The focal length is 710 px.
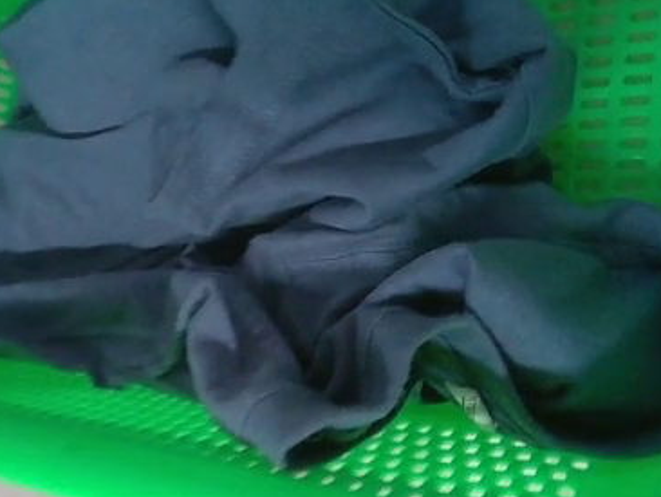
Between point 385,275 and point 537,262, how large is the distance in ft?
0.138

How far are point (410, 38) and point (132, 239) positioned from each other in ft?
0.445

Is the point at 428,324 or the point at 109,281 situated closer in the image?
the point at 428,324

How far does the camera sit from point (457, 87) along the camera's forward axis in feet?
0.681

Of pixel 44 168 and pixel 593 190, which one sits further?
pixel 44 168

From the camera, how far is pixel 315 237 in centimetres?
21.5

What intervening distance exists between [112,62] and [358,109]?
104mm

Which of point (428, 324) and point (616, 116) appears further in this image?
point (616, 116)

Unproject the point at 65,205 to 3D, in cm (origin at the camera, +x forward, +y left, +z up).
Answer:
(28.5, 10.8, 1.8)

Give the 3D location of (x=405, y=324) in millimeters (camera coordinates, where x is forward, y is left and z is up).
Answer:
(183, -19, -19)

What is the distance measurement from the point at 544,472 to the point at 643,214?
0.079 meters

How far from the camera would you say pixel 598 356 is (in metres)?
0.180

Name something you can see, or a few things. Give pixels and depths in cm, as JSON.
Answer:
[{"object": "blue shirt", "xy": [268, 190], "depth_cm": 22.5}]

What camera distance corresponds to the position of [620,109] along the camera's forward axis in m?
0.237

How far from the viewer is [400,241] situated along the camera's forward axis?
0.208 m

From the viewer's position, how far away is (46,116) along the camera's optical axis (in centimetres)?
28.2

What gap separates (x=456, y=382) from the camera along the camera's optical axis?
19.8cm

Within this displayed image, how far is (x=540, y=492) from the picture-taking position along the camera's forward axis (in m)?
0.164
